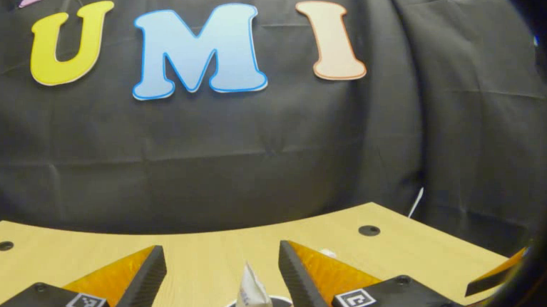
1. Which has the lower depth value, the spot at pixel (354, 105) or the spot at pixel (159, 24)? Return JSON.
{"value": "spot at pixel (159, 24)"}
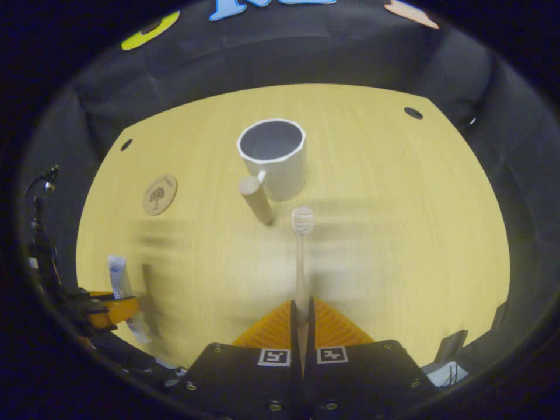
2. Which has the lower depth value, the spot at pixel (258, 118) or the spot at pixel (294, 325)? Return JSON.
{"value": "spot at pixel (294, 325)"}
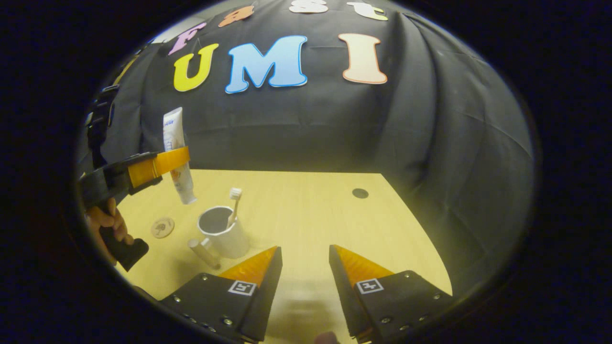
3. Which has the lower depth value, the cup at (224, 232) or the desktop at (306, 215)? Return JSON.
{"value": "cup"}
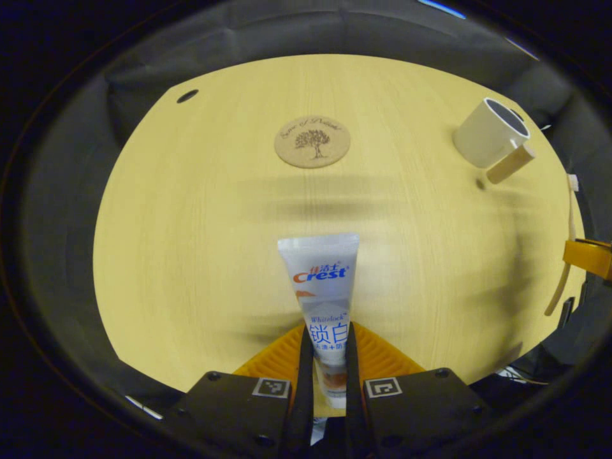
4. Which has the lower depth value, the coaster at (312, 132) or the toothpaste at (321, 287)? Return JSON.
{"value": "toothpaste"}
